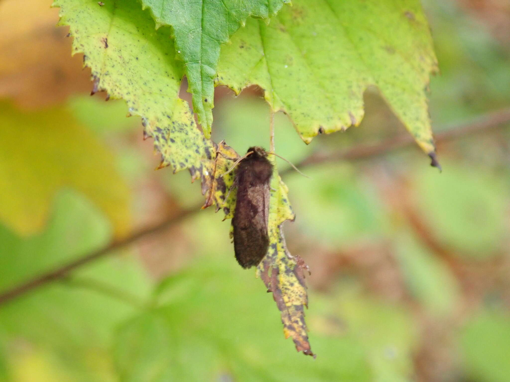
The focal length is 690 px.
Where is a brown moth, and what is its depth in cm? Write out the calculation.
Pixel: (251, 208)
Endpoints: (248, 267), (255, 146)
Span in the image = √((255 − 248)² + (267 − 146)²) = 121 px
Physical span ≈ 1.9 cm
Distance from the camera = focal length × physical span ÷ span in the image = 690 × 1.9 ÷ 121 = 10.8 cm
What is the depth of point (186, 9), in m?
0.100
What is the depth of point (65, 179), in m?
0.161
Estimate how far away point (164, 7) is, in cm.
9.9
